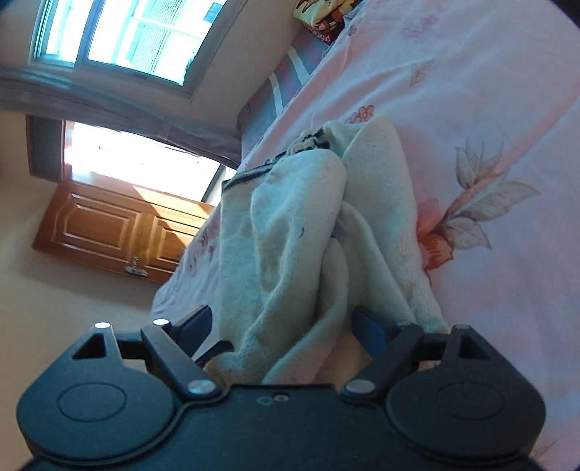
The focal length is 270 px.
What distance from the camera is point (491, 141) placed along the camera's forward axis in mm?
120

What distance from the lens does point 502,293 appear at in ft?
0.345

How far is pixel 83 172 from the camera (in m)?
2.128

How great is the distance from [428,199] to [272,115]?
127.9 cm

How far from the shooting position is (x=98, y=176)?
2210mm

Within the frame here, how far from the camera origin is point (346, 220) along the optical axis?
0.485 feet

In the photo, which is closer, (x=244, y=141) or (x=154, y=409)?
(x=154, y=409)

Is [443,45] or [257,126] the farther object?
[257,126]

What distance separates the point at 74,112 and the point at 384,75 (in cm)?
210.6

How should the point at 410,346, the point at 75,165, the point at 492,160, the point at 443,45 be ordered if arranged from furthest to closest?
the point at 75,165
the point at 443,45
the point at 492,160
the point at 410,346

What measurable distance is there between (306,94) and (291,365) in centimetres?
32.8

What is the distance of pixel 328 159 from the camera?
16.3cm

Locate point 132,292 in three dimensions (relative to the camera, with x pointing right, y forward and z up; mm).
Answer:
(-1323, 2090, -381)

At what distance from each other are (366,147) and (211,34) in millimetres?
1823

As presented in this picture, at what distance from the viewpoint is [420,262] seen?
0.428ft

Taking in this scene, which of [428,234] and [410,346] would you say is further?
[428,234]

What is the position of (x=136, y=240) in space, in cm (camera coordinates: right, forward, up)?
(-132.7, 219.6, 7.8)

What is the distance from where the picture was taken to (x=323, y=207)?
0.147 meters

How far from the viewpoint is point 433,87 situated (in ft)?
0.528

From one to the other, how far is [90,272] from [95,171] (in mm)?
1073

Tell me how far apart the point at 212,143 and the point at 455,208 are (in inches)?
76.76

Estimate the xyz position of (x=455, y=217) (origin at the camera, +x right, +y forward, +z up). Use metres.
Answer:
(0.104, 0.139, 0.019)

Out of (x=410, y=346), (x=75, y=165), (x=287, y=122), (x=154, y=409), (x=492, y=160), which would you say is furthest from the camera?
(x=75, y=165)
